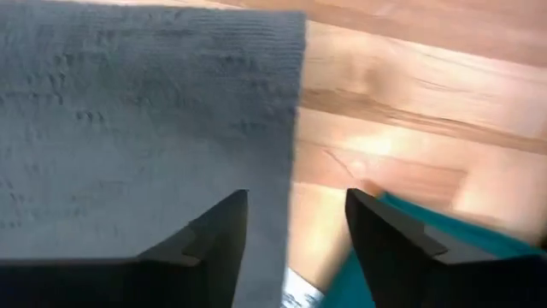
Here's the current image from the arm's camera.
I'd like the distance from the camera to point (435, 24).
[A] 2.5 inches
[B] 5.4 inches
B
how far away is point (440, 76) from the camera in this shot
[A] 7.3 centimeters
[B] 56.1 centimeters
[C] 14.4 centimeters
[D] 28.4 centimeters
C
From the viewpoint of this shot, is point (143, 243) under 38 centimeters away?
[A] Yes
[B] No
A
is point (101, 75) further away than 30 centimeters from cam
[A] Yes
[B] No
B
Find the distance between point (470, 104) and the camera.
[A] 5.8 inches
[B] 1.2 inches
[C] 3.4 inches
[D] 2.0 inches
A
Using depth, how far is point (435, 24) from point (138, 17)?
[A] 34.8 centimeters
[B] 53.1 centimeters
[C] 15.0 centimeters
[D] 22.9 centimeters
C
